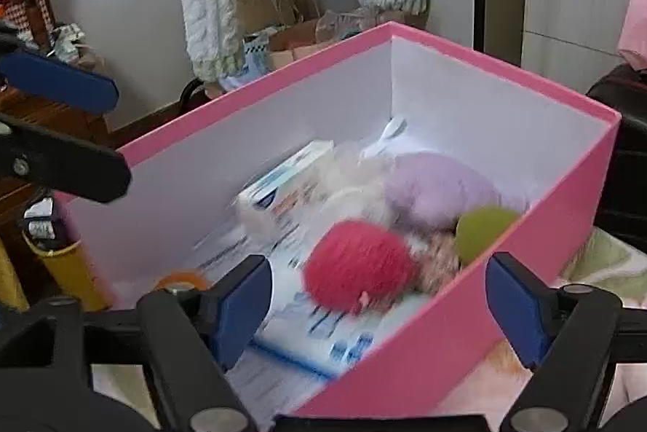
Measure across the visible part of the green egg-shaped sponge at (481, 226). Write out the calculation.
True size ≈ 3.7 cm
Endpoints: (458, 251), (500, 206)
Apparent size = √((500 - 458)² + (251 - 206)²) = 62 px
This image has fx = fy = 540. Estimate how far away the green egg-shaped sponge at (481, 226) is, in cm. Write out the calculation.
Distance = focal length · true size / apparent size = 540 · 3.7 / 62 = 32.2 cm
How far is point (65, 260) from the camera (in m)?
0.994
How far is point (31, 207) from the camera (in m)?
0.977
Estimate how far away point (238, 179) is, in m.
0.377
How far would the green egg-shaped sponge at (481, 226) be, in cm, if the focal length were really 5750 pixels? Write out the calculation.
Distance = focal length · true size / apparent size = 5750 · 3.7 / 62 = 343.1 cm
